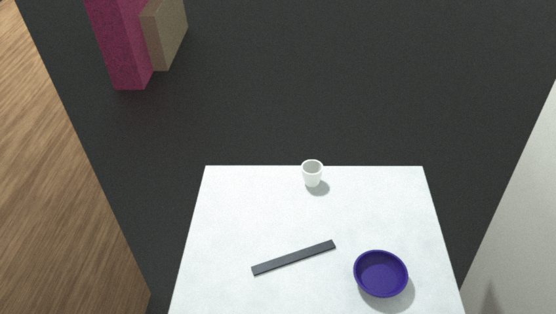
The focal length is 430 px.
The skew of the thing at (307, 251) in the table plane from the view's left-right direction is 20°.
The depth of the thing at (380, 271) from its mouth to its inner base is 20 millimetres.
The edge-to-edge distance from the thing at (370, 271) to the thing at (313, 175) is 203 millimetres.
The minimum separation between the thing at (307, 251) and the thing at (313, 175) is 146 millimetres.
